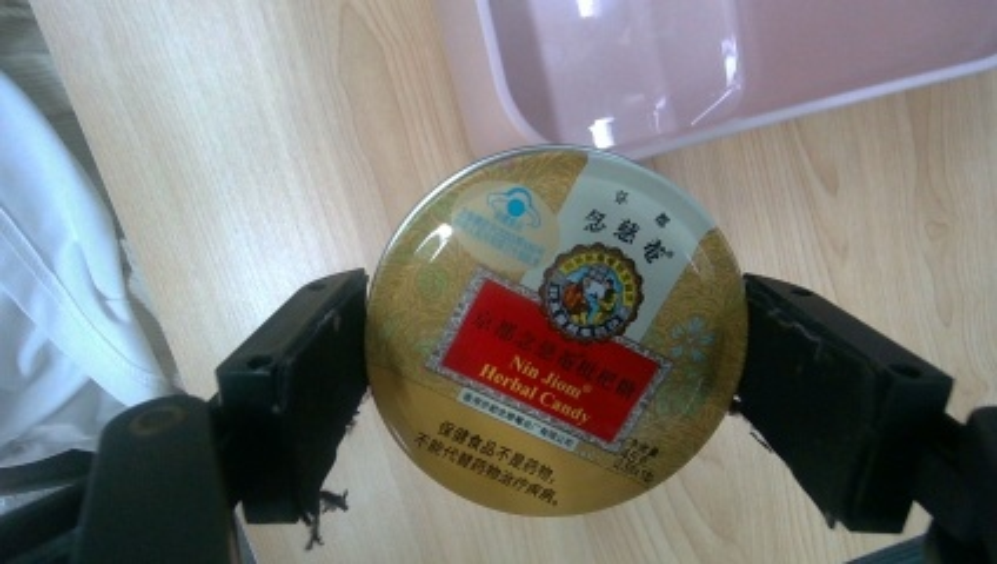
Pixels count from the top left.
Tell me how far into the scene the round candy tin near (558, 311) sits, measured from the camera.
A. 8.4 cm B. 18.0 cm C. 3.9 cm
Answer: A
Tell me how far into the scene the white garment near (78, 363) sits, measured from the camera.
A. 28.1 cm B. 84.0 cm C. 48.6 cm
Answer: A
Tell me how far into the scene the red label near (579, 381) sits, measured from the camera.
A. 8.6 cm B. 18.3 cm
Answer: A
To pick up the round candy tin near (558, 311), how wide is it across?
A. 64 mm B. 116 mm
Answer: A
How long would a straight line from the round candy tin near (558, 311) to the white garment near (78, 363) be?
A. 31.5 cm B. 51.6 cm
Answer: A
